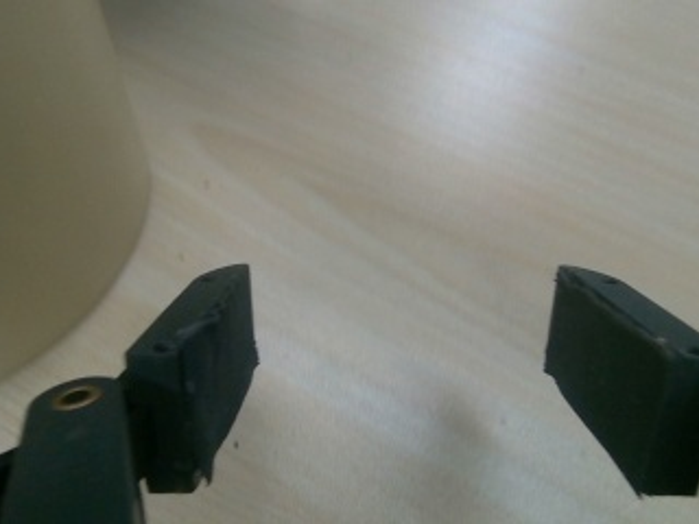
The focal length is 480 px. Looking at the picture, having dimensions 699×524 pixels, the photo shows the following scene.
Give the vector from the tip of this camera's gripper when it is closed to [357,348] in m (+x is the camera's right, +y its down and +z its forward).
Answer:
(-0.008, 0.019, 0.037)

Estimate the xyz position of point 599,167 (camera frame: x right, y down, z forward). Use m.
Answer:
(0.101, -0.039, 0.190)

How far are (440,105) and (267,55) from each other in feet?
0.256

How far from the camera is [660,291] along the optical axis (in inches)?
6.52

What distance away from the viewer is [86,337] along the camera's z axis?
14.5 centimetres

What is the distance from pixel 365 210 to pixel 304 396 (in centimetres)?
6.9

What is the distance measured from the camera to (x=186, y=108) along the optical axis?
18.9 cm

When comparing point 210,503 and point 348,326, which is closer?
point 210,503

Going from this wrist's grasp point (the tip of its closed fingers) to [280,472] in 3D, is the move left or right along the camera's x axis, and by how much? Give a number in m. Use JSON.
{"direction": "left", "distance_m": 0.030}

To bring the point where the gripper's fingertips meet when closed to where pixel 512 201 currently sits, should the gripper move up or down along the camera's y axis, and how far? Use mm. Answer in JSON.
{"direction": "up", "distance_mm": 31}

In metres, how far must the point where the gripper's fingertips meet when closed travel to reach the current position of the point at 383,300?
0.045

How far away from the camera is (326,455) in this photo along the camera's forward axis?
0.134 m

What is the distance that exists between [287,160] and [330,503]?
0.118 m

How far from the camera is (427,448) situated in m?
0.137

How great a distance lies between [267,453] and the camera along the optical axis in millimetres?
133

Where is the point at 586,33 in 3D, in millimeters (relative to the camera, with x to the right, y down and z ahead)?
(116, -112, 230)

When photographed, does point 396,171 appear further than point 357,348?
Yes

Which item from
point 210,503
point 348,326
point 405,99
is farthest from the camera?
point 405,99

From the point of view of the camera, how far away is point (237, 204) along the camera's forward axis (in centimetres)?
17.0

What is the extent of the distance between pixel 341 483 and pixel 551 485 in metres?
0.060

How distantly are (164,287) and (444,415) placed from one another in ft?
0.318

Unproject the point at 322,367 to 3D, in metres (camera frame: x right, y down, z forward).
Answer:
(-0.008, 0.032, 0.146)

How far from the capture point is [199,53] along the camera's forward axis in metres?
0.203

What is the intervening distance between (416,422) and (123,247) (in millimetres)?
108

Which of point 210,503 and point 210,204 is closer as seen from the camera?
point 210,503

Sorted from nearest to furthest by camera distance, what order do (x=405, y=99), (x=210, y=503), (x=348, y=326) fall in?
1. (x=210, y=503)
2. (x=348, y=326)
3. (x=405, y=99)

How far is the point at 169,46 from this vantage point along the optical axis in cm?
20.3
